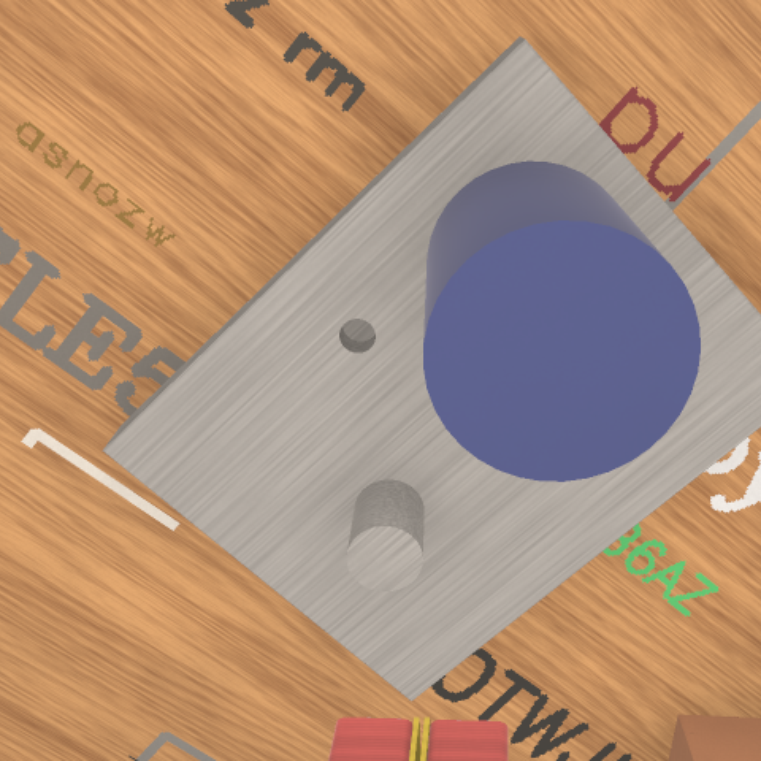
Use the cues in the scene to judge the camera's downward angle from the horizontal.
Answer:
~68°
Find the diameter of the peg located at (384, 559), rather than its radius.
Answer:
~0.8 inches
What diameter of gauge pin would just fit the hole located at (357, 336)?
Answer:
~0.4 inches
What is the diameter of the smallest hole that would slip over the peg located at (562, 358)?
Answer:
~2.1 inches
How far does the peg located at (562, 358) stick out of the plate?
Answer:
~2.6 inches
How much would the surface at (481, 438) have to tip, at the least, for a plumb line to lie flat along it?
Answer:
~90°
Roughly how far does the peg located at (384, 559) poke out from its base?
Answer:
~1.0 inches
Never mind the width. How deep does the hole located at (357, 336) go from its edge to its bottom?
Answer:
~0.3 inches
